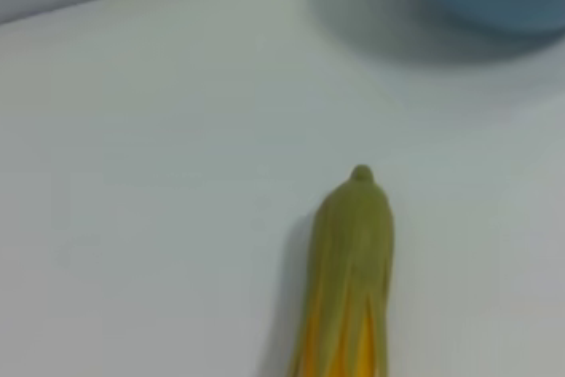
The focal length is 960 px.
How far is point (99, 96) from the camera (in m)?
0.70
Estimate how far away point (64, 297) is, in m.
0.58
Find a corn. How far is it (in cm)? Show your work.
Location: (340, 358)
Endpoints: (304, 315), (383, 324)
Size in the image = √((383 - 304)² + (324 - 315)²) = 80 px
Real size ≈ 4.3 cm
Depth = focal length × real size / size in the image = 960 × 4.3 / 80 = 51.6 cm
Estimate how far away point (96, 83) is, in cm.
71.2
